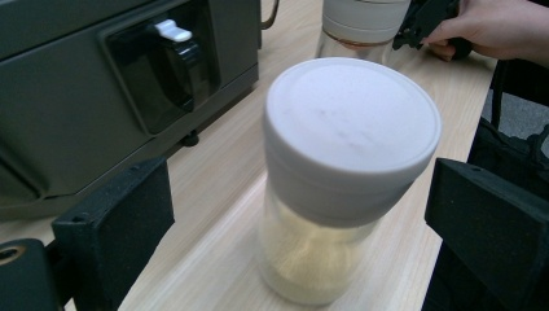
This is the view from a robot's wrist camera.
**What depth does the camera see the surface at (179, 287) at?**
0.188 m.

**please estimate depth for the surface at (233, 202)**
0.235 m.

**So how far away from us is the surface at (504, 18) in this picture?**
0.318 m.

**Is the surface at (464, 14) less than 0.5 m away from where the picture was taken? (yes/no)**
Yes.

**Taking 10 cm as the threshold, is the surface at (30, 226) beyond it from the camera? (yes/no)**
Yes.

